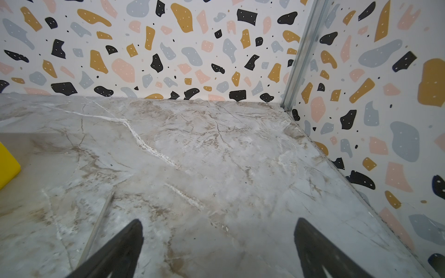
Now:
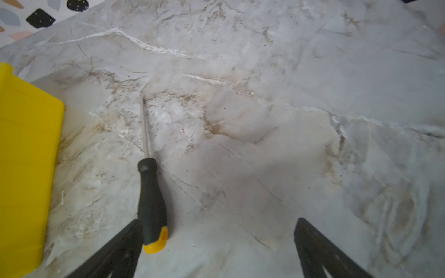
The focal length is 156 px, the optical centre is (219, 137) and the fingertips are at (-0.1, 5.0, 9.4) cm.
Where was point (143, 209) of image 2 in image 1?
out of view
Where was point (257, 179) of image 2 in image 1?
out of view
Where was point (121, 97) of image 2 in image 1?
[90, 185]
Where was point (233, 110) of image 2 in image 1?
[202, 245]
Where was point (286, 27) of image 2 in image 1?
[265, 173]
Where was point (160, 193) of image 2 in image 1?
out of view
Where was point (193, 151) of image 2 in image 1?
out of view
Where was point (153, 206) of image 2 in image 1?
out of view
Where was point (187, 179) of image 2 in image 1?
out of view
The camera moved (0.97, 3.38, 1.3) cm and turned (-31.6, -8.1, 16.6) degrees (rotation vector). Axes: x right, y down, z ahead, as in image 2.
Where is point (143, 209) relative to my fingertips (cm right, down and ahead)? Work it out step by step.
Match in image 1: out of view, so can't triangulate
Depth ≈ 15.3 cm
Right of the camera ≈ -7.4 cm
Down from the camera ≈ 6.6 cm
From the fingertips = (right, down, depth) - fingertips = (-7.4, 6.6, 15.3) - (-0.1, 5.0, 9.4) = (-7.3, 1.6, 5.9) cm
If I closed now, would that point be between the fingertips? no
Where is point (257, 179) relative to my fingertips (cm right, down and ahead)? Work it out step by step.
Match in image 1: out of view, so can't triangulate
Depth ≈ 16.3 cm
Right of the camera ≈ 4.0 cm
Down from the camera ≈ 4.1 cm
From the fingertips = (right, down, depth) - fingertips = (4.0, 4.1, 16.3) - (-0.1, 5.0, 9.4) = (4.1, -0.9, 6.9) cm
If I closed now, would that point be between the fingertips? no
